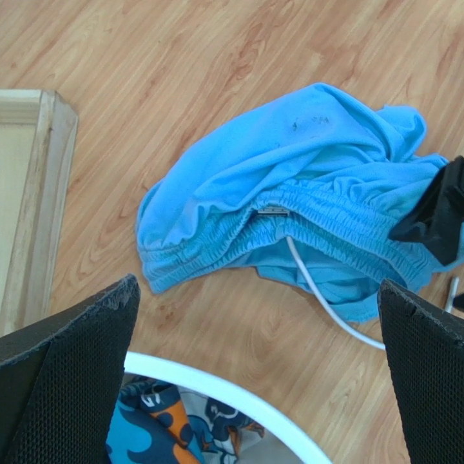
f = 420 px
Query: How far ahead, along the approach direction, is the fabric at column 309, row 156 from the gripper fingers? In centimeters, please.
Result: 23.2
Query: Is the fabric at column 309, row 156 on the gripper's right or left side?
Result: right
